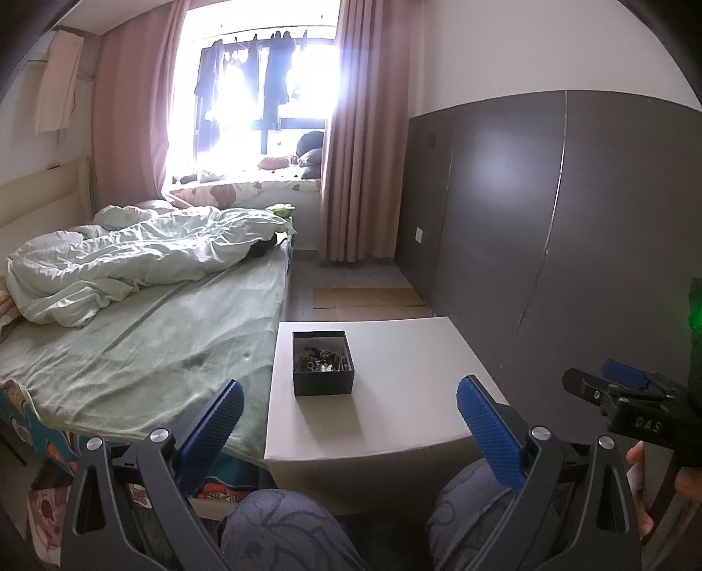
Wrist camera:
depth at the low white table seen at 395,395 (inches): 18
viewer distance to point 147,290 (inches): 28
distance from camera to the bed seen at 145,334 (inches): 21
dark grey wall panel (x, y): 548,228
small open black box position in the image: 323,368
